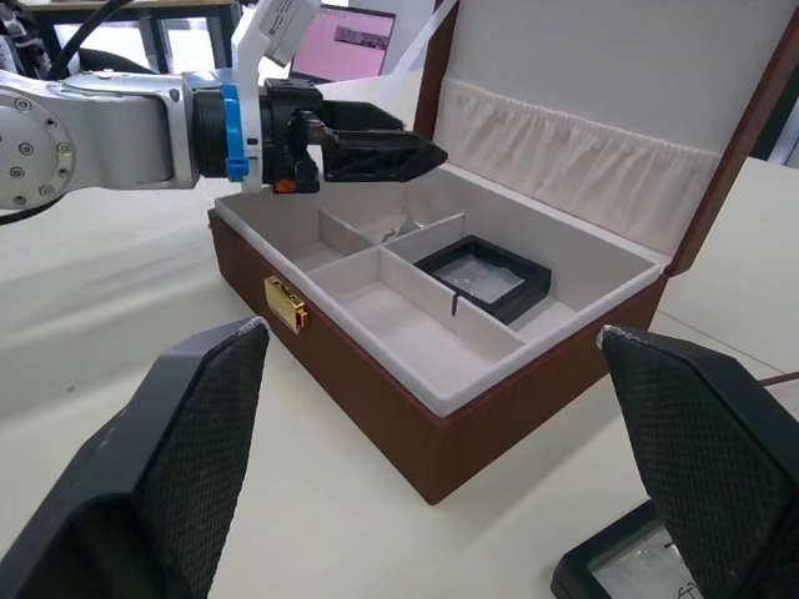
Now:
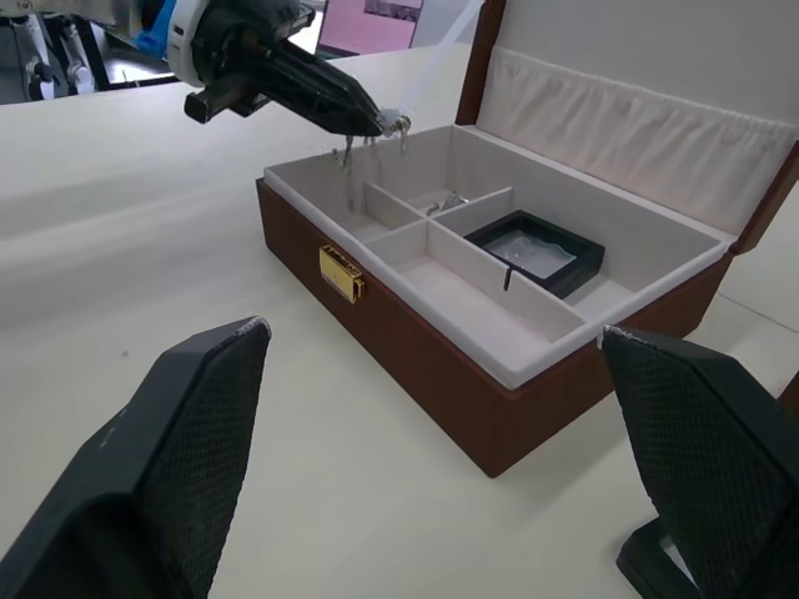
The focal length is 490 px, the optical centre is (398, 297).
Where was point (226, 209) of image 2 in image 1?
[179, 238]
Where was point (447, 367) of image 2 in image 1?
[384, 396]
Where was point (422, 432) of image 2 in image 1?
[365, 460]
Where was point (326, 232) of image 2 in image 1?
[272, 263]
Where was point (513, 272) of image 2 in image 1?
[459, 298]
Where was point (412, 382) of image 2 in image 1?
[355, 410]
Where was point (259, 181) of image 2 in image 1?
[210, 211]
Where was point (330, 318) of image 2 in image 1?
[278, 348]
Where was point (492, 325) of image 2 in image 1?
[438, 350]
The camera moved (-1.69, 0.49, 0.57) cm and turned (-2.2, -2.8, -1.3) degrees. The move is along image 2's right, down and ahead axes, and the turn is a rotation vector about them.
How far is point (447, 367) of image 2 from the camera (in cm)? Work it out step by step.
Same point in image 1: (384, 396)
Lens distortion: small
With the camera's turn undone = (384, 396) rotated by (2.2, 2.8, 1.3) degrees = (406, 376)
Shift in x = 406 - 447 = -41 px
Pixels from centre = 406 - 398 = 8 px
Depth = (focal length × move right - pixels from centre × move ahead) / shift = (490 × (-1.69) - 8 × 0.57) / (-41) = (-828.1 - 4.56) / (-41) = -832.66 / (-41) = 20.3 cm
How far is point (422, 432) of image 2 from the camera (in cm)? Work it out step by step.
Same point in image 1: (365, 460)
Lens distortion: small
With the camera's turn undone = (365, 460) rotated by (2.2, 2.8, 1.3) degrees = (386, 439)
Shift in x = 386 - 422 = -36 px
Pixels from centre = 386 - 398 = -12 px
Depth = (focal length × move right - pixels from centre × move ahead) / shift = (490 × (-1.69) - (-12) × 0.57) / (-36) = (-828.1 - (-6.84)) / (-36) = -821.26 / (-36) = 22.8 cm
